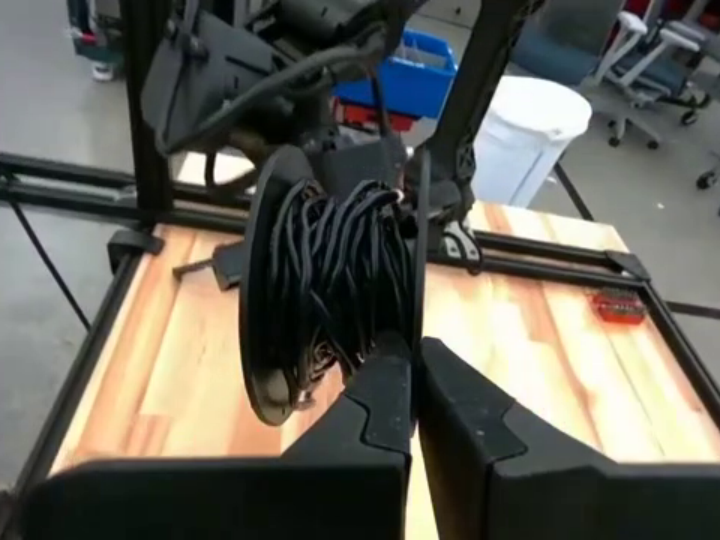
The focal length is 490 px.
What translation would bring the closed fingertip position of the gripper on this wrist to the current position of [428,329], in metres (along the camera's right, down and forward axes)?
(0.074, 0.055, 0.498)

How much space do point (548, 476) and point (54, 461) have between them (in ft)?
1.549

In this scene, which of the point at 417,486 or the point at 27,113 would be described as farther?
the point at 27,113

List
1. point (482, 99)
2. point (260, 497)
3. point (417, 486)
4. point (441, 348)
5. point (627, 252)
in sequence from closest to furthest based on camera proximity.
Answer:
1. point (260, 497)
2. point (441, 348)
3. point (417, 486)
4. point (482, 99)
5. point (627, 252)

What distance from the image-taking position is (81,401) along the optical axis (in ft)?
1.460

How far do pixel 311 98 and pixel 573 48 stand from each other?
2.931 m

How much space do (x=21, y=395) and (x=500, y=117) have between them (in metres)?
1.637

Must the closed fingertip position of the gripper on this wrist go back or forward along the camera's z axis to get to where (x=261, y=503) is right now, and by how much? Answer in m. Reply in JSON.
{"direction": "back", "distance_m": 0.074}

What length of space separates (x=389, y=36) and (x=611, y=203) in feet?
9.077

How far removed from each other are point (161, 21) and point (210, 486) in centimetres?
53.5

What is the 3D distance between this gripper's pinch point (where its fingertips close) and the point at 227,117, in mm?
221

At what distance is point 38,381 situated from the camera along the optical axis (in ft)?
4.009

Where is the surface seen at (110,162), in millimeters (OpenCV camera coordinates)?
(-987, -424, 1923)

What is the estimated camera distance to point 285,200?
0.130 meters

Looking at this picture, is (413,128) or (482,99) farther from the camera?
(413,128)

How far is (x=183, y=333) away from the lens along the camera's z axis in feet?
1.713

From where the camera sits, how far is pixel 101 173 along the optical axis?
654 mm

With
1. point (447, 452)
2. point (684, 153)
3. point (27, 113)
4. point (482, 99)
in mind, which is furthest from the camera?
point (684, 153)

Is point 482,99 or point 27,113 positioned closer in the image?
point 482,99

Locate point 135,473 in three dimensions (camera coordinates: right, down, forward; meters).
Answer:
(-0.016, 0.015, 0.035)

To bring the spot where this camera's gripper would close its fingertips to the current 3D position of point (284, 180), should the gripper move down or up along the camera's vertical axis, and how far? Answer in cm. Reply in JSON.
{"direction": "up", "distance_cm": 4.3}

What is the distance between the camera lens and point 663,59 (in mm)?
3257

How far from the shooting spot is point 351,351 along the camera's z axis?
0.124 meters

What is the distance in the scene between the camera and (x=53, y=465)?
402 mm

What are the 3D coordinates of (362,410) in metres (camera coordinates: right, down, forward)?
(0.000, 0.020, 0.070)

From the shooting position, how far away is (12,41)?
2.415 metres

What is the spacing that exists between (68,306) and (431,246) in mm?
1184
